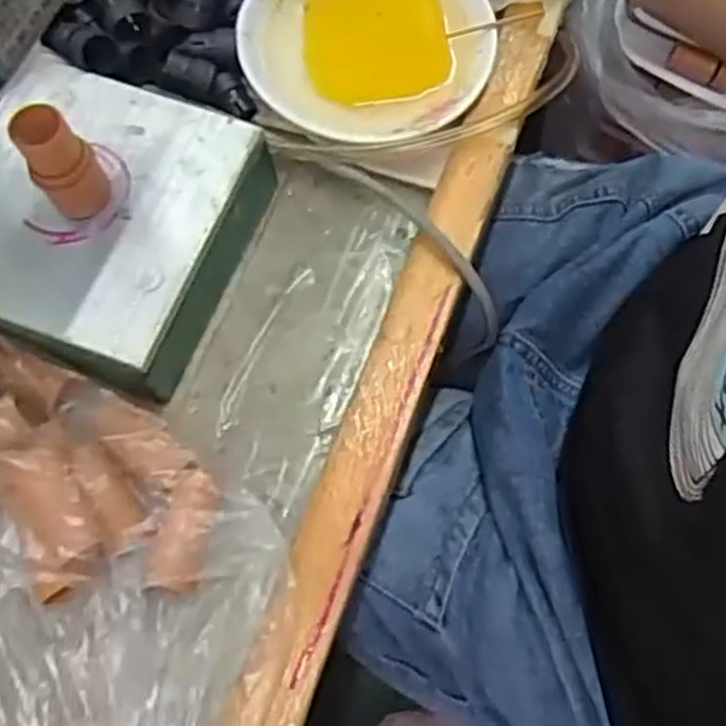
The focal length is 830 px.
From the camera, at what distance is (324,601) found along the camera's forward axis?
0.35 meters

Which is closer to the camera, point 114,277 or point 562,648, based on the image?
point 114,277

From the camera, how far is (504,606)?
442 mm

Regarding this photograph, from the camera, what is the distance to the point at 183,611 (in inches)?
14.32

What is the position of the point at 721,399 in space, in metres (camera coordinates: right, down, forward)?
(0.121, 0.011, 0.280)

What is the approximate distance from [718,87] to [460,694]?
0.45 m

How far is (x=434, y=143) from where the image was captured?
399 mm

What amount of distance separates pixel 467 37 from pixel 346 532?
0.26m

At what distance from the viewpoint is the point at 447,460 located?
473mm

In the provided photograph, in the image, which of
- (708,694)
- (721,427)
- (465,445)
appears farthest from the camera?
(465,445)

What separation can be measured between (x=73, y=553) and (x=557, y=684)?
9.45 inches

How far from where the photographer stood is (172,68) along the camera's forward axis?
0.41 meters

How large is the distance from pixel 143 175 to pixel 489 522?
0.25 metres

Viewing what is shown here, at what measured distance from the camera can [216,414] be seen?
15.41 inches

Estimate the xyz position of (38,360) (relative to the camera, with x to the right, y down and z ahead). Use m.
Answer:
(-0.136, -0.004, 0.368)

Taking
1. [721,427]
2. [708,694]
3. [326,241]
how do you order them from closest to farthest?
1. [721,427]
2. [708,694]
3. [326,241]

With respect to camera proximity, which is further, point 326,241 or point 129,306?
point 326,241

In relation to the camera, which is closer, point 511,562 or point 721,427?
point 721,427

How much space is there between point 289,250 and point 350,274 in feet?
0.11

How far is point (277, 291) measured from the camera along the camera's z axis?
0.41 meters

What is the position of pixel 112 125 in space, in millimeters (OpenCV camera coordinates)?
(-113, -109, 375)

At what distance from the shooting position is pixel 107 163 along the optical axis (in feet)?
1.23
